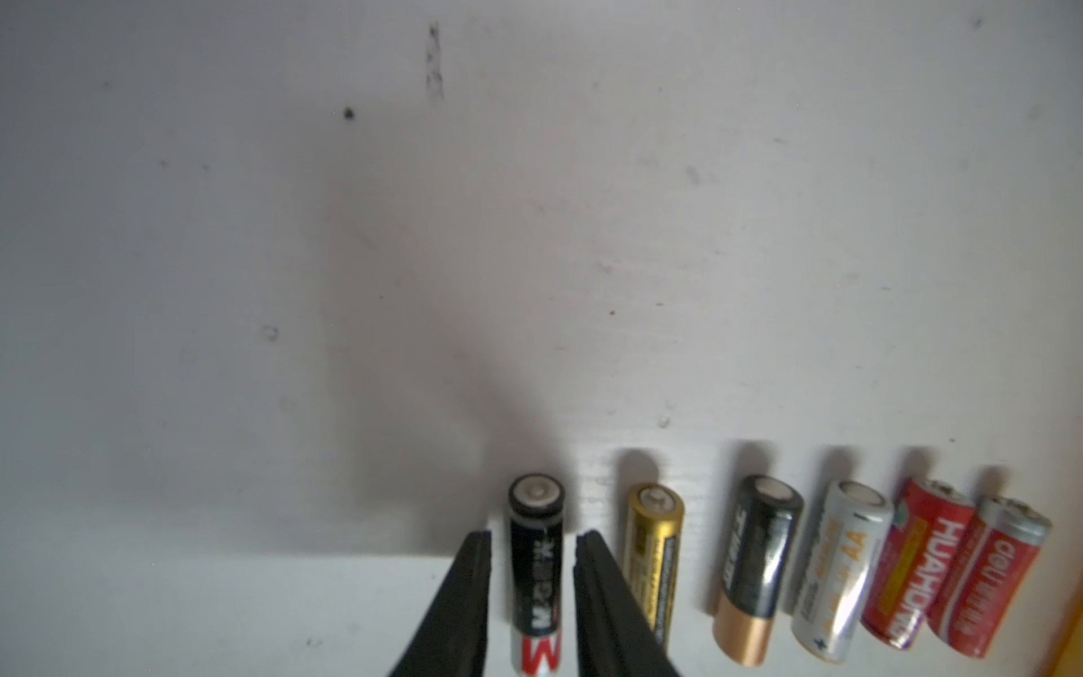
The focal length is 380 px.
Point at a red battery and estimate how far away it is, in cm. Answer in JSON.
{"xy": [934, 511], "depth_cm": 10.5}
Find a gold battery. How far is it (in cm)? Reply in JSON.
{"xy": [656, 506], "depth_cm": 9.2}
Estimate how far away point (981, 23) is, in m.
0.085
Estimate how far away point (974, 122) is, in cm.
9.0
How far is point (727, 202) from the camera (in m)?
0.085
